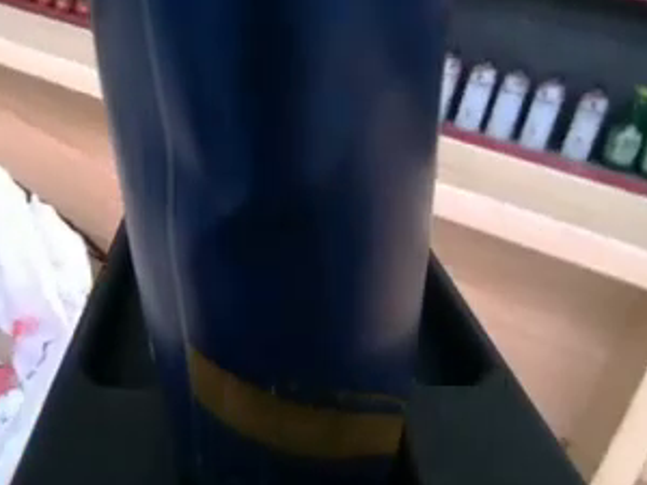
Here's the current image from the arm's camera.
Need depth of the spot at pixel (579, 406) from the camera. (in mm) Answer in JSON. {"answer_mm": 497}
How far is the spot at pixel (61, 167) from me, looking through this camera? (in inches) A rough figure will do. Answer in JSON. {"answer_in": 24}
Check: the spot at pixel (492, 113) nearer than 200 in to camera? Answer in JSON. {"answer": true}
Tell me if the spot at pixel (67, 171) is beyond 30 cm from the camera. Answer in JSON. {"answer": true}
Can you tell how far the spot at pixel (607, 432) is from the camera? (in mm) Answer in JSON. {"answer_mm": 417}
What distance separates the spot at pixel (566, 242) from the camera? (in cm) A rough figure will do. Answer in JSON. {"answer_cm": 38}
